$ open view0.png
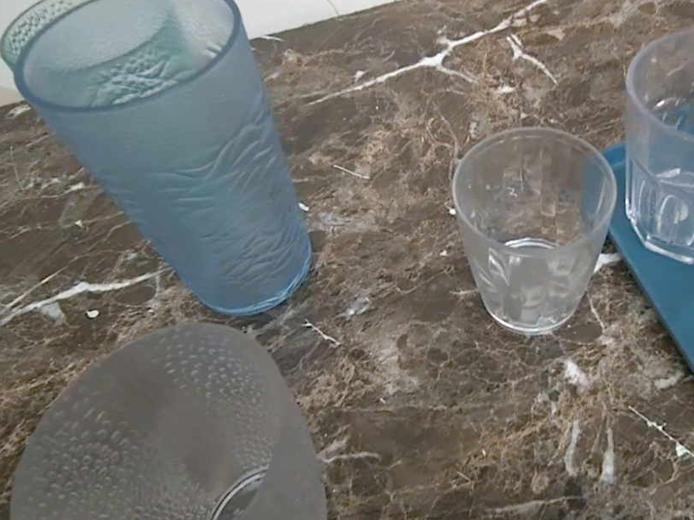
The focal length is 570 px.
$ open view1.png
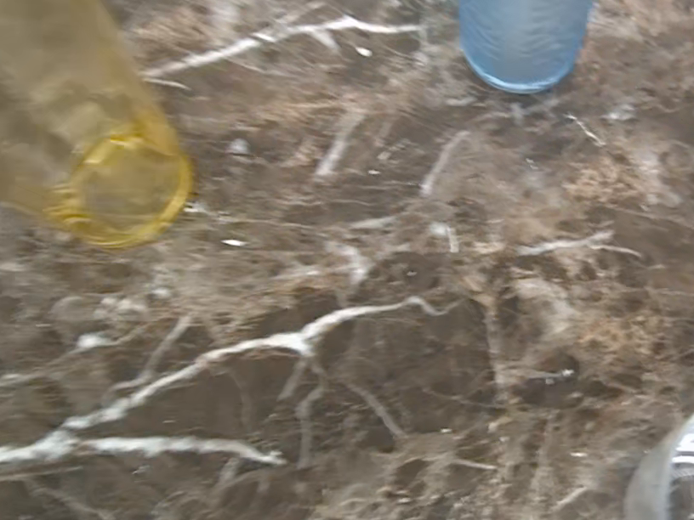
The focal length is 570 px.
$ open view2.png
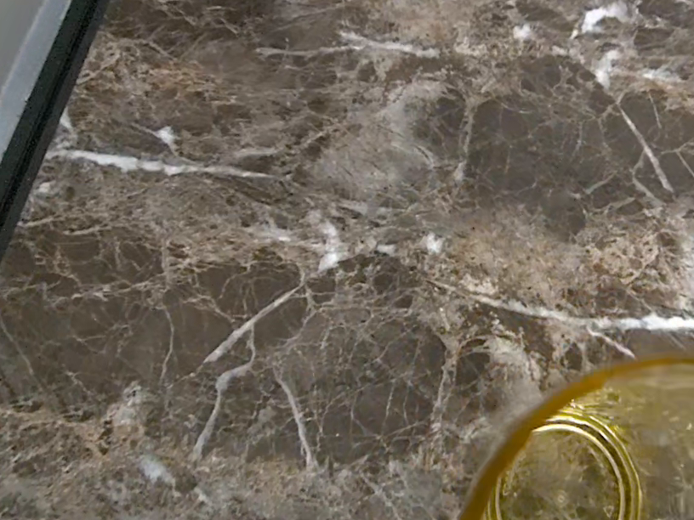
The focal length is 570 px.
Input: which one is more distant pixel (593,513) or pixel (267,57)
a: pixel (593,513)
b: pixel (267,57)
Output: b
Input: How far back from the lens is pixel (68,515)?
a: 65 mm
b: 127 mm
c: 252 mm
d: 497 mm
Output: c
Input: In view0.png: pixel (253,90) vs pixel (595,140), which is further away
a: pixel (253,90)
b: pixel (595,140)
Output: b
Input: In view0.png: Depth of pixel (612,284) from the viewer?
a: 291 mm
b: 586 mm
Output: a
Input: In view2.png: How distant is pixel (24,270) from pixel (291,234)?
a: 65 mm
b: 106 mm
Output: b
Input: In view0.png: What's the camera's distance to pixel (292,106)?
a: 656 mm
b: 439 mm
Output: b
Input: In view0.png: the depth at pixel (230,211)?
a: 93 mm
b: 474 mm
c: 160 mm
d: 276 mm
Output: d
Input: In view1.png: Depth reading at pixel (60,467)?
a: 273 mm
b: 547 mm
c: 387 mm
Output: a
